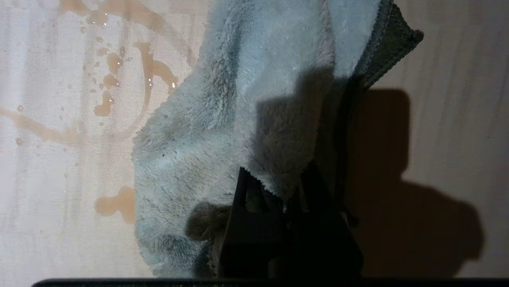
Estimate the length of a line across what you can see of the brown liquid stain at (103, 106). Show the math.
Physical size ~ 1.4 cm
Opposite edges: (99, 116), (110, 95)
Apparent size = sqrt((110 - 99)**2 + (116 - 95)**2) = 24 px
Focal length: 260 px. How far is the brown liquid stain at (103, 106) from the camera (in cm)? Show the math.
Depth = focal length * physical size / apparent size = 260 * 1.4 / 24 = 15.2 cm
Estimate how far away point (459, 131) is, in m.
0.140
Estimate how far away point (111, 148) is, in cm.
15.5
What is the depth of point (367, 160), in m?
0.145
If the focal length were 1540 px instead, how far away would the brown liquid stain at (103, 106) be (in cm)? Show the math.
Depth = focal length * physical size / apparent size = 1540 * 1.4 / 24 = 89.8 cm
